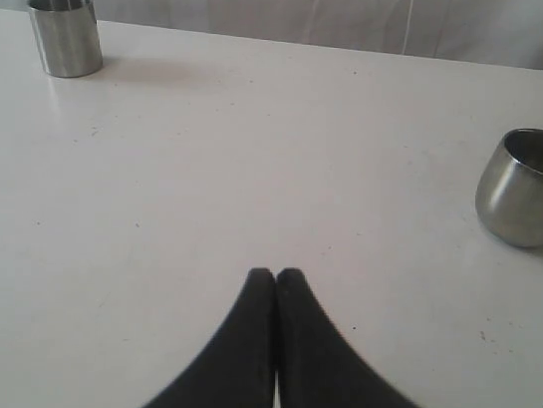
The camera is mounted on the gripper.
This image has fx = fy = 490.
How far back from the lens is the spot at (34, 104)? Reply in plain English.
Roughly 534 mm from the viewpoint.
What distance is the spot at (496, 70) from the camera at? Reply in plain English.
It's roughly 706 mm from the lens.
Guess how far the spot at (406, 186) is from the lens. Reply in plain English.
It's roughly 458 mm from the lens.
Need depth of the spot at (241, 124) from the camera. Reply in plain English.
I'd estimate 531 mm.
Estimate, in the real 3D scene, the distance from the spot at (214, 383) to the spot at (34, 104). Reply in plain English.
Approximately 543 mm.
Is the spot at (139, 9) nearer than 1000 mm to the camera or not? (Y/N)
Y.
how far the spot at (139, 9) from the spot at (406, 186)
Reply in plain English.
Close to 589 mm.
From the camera, how far is the spot at (214, 383)? Reply in plain English.
About 73 mm.
